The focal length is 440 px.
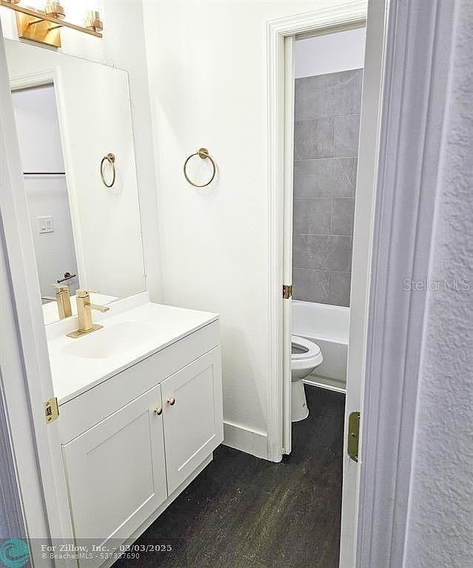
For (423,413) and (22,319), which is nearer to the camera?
(423,413)

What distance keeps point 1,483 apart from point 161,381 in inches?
32.3

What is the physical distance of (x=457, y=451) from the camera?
0.47 m

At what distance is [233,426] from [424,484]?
75.3 inches

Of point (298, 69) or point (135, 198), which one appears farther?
point (298, 69)

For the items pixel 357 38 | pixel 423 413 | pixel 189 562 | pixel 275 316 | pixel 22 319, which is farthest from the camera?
pixel 357 38

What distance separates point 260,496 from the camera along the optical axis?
6.53 ft

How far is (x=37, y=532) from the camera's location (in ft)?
3.12

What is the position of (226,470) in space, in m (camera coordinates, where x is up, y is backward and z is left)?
(-0.93, -2.18, 0.05)

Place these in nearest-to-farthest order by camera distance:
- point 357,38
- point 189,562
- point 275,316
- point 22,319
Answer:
point 22,319
point 189,562
point 275,316
point 357,38

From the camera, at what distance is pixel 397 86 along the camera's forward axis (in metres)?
0.42

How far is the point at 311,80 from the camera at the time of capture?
10.2 feet

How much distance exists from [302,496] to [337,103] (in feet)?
8.22

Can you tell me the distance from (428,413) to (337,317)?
2.87m

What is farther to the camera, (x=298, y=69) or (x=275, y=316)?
(x=298, y=69)

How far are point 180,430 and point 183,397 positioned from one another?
142 millimetres

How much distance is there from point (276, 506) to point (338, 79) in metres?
2.69

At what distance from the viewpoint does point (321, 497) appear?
196cm

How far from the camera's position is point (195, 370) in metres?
1.88

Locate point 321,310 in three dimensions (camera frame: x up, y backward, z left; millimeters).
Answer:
(-209, -3363, -657)

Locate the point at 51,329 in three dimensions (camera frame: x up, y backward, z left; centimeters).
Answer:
(-19, -179, 76)

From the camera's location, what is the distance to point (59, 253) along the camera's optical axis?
1861 millimetres

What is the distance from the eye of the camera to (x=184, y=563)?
1.66m
